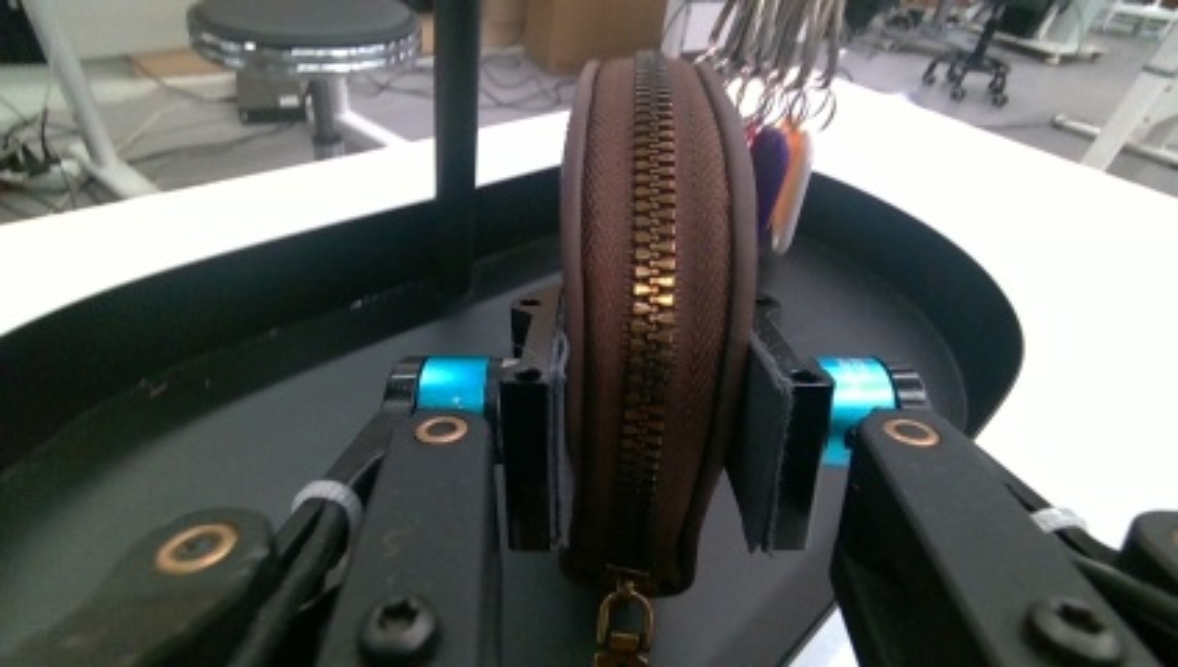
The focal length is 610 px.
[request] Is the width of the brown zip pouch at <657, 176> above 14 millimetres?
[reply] Yes
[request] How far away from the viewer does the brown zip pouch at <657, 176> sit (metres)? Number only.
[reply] 0.084
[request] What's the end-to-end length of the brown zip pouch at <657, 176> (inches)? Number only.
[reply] 3.4
